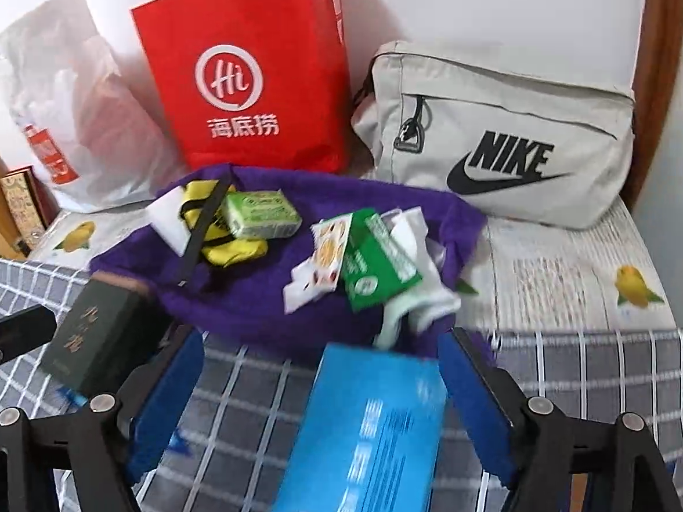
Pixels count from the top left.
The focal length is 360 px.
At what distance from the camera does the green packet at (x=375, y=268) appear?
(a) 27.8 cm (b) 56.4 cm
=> a
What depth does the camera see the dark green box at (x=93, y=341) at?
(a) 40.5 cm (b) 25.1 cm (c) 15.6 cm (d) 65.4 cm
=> b
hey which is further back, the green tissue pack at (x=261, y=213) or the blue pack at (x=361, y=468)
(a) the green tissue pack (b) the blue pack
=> a
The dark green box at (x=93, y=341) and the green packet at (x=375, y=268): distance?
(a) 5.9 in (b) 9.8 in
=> b
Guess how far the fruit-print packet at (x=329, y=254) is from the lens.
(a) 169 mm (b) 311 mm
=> b
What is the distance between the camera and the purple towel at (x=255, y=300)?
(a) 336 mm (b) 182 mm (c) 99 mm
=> a
